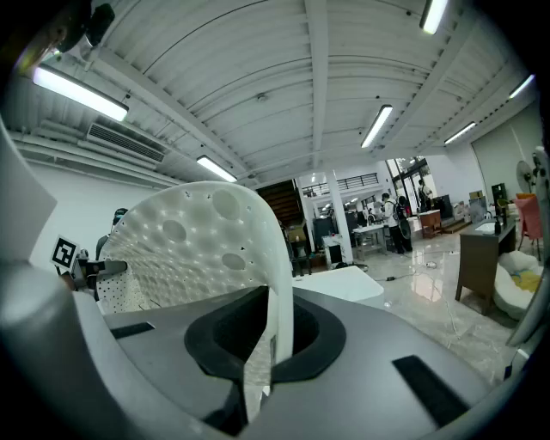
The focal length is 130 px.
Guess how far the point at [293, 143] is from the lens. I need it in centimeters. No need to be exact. 241 centimeters
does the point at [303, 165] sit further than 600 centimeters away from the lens no
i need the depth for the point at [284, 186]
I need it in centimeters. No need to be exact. 418 centimeters
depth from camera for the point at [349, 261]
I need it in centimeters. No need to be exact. 291 centimeters
